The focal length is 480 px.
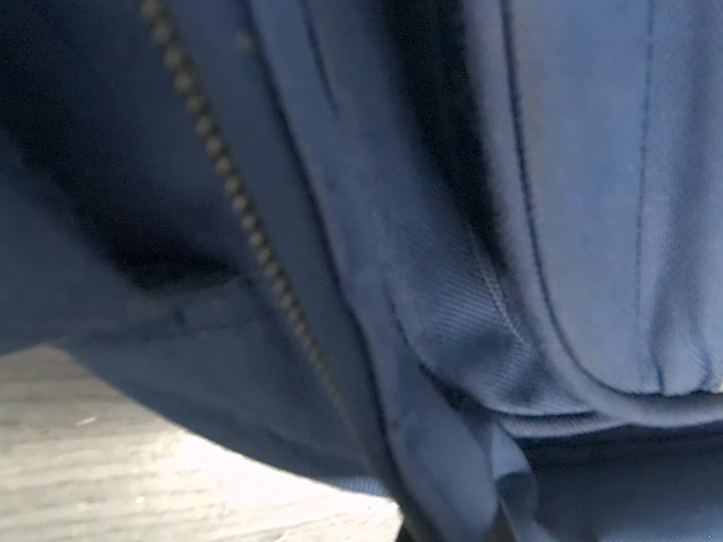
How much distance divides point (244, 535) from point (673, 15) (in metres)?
0.142

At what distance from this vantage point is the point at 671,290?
0.082 meters

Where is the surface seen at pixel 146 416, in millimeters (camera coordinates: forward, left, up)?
(118, 46, -30)

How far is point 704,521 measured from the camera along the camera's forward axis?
12.5cm

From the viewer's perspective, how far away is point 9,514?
116mm

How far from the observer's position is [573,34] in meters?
0.057

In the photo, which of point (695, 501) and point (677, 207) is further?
point (695, 501)

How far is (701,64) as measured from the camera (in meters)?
0.063

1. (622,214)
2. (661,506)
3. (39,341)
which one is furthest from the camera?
(661,506)

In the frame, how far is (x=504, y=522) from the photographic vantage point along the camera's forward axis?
76 millimetres

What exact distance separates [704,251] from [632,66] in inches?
1.50

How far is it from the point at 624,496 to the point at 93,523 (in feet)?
0.428

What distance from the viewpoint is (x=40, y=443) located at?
0.114 m

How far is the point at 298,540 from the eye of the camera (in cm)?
13.8

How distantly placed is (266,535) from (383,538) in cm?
3.5

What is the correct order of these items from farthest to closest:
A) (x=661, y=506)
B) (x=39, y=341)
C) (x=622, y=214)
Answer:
(x=661, y=506) → (x=39, y=341) → (x=622, y=214)

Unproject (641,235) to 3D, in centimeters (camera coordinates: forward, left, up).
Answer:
(7.6, -4.9, 0.6)

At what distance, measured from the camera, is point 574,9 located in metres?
0.056

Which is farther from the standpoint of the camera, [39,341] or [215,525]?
[215,525]

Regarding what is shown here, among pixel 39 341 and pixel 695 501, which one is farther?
pixel 695 501

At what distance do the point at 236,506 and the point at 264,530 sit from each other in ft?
0.036

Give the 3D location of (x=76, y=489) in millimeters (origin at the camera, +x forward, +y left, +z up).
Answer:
(118, 59, -44)

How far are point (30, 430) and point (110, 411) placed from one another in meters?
0.013
